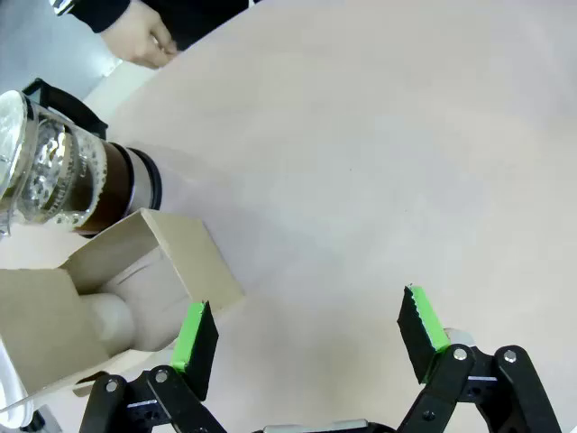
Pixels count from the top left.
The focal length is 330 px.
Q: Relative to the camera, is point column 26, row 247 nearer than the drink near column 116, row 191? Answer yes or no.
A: no
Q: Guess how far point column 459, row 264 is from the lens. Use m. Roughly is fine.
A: ~0.25 m
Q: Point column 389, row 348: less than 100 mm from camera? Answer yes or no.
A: no
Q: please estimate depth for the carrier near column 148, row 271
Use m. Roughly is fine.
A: ~0.30 m
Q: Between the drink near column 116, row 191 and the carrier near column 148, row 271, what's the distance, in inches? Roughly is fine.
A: ~4 in
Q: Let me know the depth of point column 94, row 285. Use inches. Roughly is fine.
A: ~11 in
